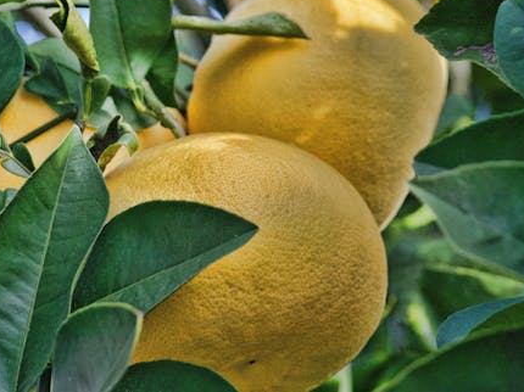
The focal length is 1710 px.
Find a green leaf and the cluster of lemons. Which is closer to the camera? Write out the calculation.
Green leaf: pixel (156, 252), depth ≈ 50.4 cm
Cluster of lemons: pixel (288, 100), depth ≈ 59.6 cm
Comparison: 50.4 < 59.6
Answer: green leaf
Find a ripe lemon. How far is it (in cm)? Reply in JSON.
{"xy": [332, 79], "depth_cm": 59.8}
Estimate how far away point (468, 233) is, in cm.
43.8
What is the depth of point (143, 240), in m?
0.508
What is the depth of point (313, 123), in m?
0.594
